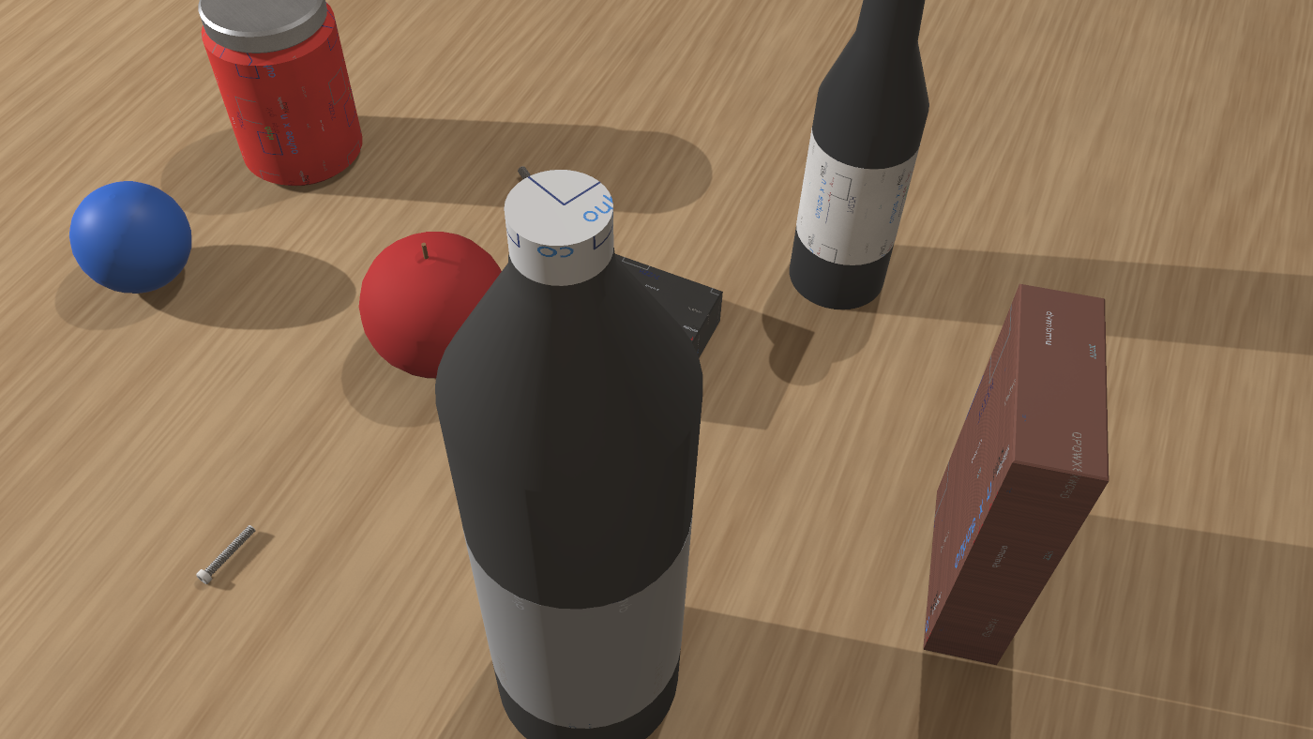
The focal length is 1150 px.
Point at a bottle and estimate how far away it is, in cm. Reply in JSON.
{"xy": [574, 470], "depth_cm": 34.9}
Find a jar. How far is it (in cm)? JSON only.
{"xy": [283, 86], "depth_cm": 69.9}
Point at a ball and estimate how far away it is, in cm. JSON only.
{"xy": [130, 237], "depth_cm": 65.9}
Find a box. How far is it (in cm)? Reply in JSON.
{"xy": [1019, 473], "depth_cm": 44.3}
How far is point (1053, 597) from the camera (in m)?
0.591
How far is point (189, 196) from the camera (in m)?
0.760
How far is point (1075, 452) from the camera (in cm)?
44.2
